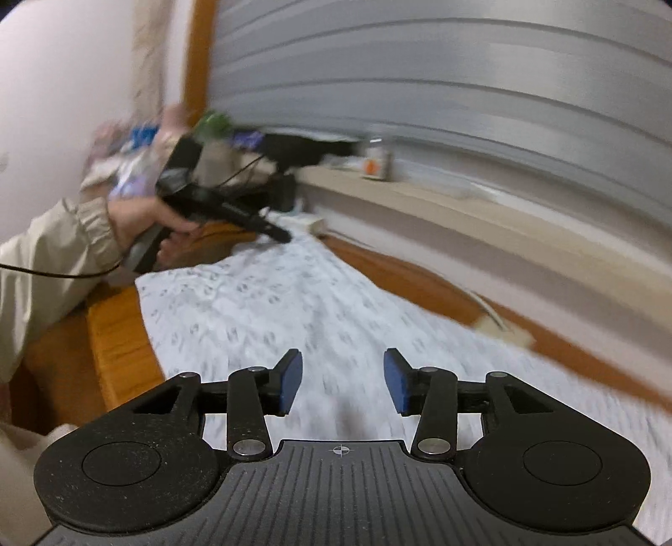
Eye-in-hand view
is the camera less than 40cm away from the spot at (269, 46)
No.
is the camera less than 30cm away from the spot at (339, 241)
No.
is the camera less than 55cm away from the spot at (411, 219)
Yes.
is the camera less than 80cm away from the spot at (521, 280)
Yes.
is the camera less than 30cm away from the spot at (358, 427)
Yes.
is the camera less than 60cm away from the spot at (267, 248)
Yes.
